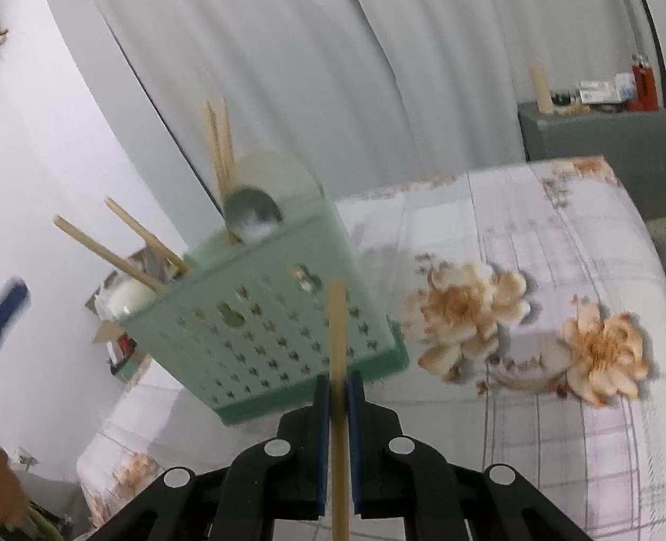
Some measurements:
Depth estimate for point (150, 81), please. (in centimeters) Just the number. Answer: 115
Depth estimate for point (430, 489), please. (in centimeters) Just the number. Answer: 6
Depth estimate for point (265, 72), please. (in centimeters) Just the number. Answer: 113
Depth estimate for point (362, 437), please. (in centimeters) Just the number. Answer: 8
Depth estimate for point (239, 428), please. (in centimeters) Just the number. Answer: 26
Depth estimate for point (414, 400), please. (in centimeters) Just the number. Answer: 22
